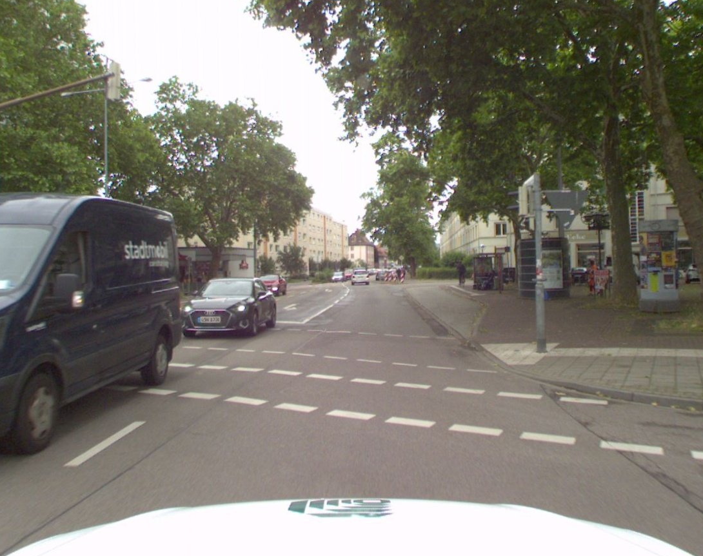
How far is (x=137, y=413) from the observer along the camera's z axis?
6.95 metres

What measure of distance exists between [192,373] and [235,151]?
145 feet

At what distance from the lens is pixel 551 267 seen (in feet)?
92.4

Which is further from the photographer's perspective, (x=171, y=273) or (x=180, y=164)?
(x=180, y=164)

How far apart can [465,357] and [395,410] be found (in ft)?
17.6

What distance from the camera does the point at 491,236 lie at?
247 feet

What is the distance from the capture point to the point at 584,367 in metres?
10.2

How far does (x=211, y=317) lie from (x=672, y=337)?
34.1 ft

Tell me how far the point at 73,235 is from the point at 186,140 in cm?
4781

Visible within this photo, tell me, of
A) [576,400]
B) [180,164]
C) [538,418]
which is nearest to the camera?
[538,418]

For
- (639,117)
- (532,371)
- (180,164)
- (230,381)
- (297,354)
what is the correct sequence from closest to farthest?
(230,381), (532,371), (297,354), (639,117), (180,164)

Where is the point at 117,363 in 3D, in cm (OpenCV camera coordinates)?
(-265, 94, 693)

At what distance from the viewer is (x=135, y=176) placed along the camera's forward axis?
152 ft

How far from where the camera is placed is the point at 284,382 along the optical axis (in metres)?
8.98

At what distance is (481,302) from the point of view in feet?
105

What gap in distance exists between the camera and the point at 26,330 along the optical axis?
514 cm

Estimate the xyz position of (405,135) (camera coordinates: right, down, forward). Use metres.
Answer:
(2.02, -5.51, 24.38)

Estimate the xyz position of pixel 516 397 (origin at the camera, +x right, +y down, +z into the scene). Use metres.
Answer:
(2.08, 1.50, 8.16)

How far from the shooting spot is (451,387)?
879 centimetres

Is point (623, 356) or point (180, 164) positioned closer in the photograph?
point (623, 356)

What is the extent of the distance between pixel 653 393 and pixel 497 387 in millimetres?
1930

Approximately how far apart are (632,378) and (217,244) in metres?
45.9

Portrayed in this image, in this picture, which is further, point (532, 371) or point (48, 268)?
point (532, 371)
